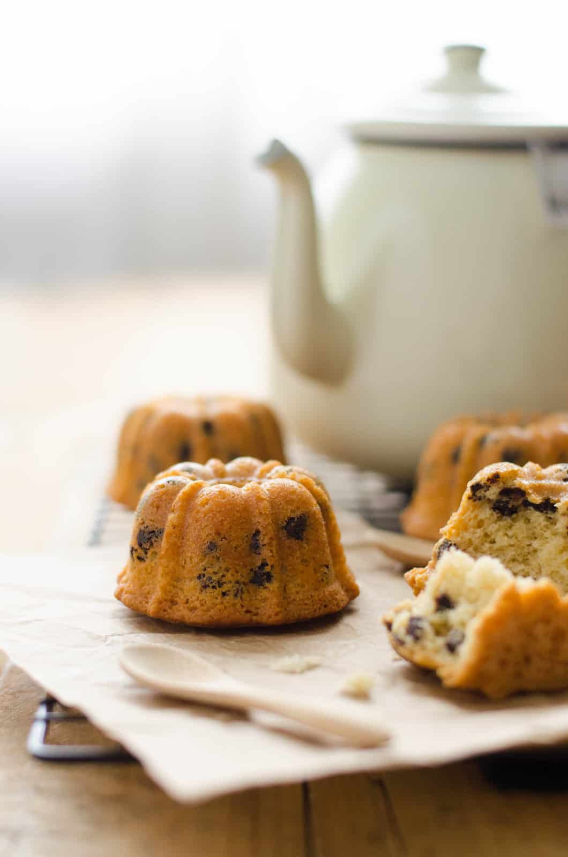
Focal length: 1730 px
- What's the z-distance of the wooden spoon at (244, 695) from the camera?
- Roughly 52.0 centimeters.
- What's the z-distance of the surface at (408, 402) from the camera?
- Roughly 76.6 centimeters.
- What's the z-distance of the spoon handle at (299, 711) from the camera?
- Roughly 50.9 centimeters.
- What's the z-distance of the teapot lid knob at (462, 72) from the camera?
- Roughly 77.2 centimeters.
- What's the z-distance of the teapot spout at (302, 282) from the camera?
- Roughly 75.9 centimeters.
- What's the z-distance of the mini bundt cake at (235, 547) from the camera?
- Roughly 60.2 centimeters.
